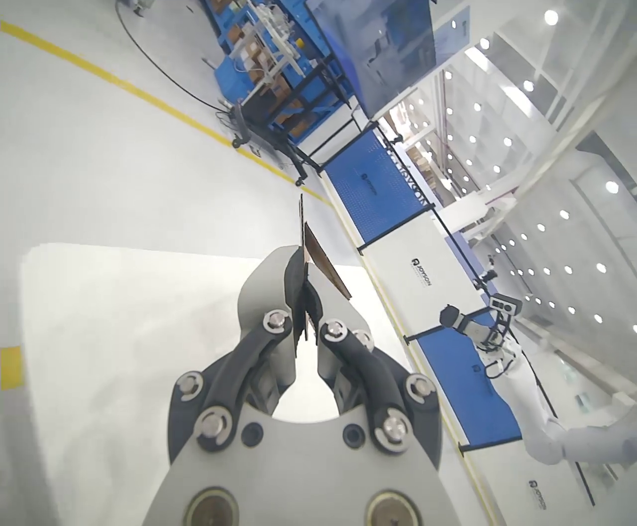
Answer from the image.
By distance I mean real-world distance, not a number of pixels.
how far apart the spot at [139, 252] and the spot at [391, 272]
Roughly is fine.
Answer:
343 centimeters.
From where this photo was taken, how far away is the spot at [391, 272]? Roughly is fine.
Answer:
339 centimeters.
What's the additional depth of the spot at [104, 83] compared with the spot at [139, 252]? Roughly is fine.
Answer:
93 centimeters.
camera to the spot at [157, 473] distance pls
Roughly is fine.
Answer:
17 centimeters.
